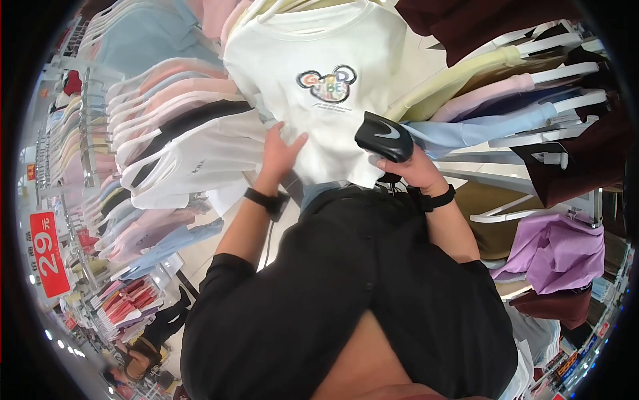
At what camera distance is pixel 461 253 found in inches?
12.61

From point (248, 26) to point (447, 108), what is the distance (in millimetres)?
353

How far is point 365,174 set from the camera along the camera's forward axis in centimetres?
38.9

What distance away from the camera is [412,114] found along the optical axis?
327 mm

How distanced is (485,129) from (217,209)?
1.72 meters

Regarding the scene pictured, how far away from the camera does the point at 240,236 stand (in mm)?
371

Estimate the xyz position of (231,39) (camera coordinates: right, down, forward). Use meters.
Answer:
(-0.185, -0.304, 0.274)

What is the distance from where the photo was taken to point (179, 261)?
160.0cm

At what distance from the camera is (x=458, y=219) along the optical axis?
33.9cm

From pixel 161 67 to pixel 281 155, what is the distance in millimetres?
435

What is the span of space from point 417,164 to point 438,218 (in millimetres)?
113

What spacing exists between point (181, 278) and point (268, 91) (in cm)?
223.2

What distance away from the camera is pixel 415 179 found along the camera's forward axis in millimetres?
341

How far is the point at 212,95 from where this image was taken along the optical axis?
39.8 centimetres

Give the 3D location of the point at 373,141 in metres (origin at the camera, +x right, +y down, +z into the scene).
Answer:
(0.071, -0.086, 0.306)

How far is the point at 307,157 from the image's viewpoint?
619 millimetres

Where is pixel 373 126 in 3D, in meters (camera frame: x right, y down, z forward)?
(0.072, -0.110, 0.302)
